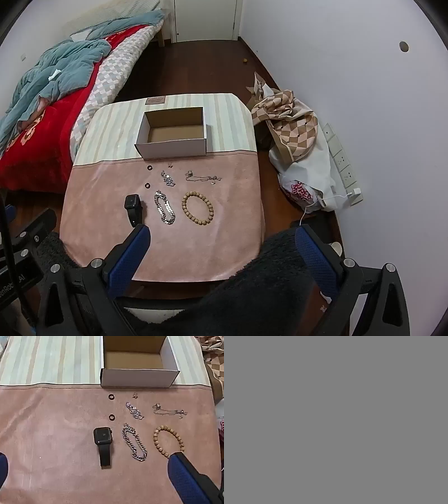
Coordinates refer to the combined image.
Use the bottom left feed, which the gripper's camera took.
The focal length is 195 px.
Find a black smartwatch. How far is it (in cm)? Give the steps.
Pixel: (102, 439)
Opposite edges: (101, 427), (107, 468)
Span in the image = sqrt((107 - 101)^2 + (468 - 427)^2) = 41 px
True span: about 8.2 cm
Depth = focal length * true span / span in the image = 195 * 8.2 / 41 = 39.0 cm
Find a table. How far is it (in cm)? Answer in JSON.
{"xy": [34, 346], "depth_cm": 54.2}
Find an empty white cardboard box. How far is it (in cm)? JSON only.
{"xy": [168, 373], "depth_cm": 41.8}
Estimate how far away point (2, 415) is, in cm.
43.5
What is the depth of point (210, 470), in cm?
35.9
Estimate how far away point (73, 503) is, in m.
0.34
